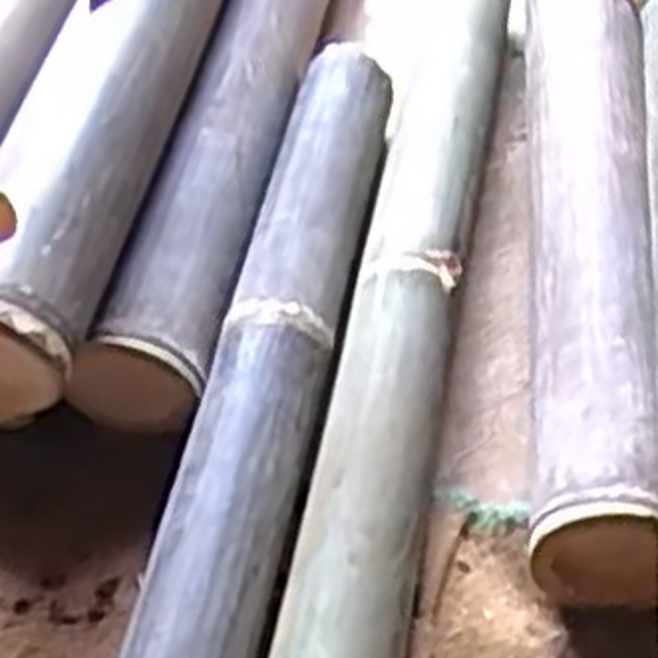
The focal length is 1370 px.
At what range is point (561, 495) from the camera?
2.066 feet

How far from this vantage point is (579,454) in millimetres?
641

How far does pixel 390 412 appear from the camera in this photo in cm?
67.0

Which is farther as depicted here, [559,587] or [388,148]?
[388,148]

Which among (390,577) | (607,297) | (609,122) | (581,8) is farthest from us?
(581,8)

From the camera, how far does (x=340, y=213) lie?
2.577ft

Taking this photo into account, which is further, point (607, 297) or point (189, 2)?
point (189, 2)

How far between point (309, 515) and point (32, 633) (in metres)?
0.147

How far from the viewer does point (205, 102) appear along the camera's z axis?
0.811 meters

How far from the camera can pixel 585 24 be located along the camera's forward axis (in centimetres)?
86.7

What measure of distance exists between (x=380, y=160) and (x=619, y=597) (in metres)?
0.327

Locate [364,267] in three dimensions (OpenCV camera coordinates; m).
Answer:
(0.020, -0.034, 0.761)

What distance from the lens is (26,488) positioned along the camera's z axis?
2.362ft

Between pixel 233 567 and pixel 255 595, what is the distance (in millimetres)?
16

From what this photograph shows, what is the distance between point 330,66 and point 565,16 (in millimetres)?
157

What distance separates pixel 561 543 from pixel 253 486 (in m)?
0.148

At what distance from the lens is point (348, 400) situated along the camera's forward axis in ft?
2.295

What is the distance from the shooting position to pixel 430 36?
935 millimetres

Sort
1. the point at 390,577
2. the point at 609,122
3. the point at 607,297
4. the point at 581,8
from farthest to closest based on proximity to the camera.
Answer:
the point at 581,8 → the point at 609,122 → the point at 607,297 → the point at 390,577

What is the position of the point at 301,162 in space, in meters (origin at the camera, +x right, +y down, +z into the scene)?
(-0.016, -0.099, 0.808)

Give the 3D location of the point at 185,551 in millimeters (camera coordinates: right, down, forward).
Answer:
(-65, 102, 636)

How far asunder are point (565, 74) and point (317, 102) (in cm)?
15.5

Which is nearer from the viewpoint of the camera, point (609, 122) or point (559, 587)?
point (559, 587)
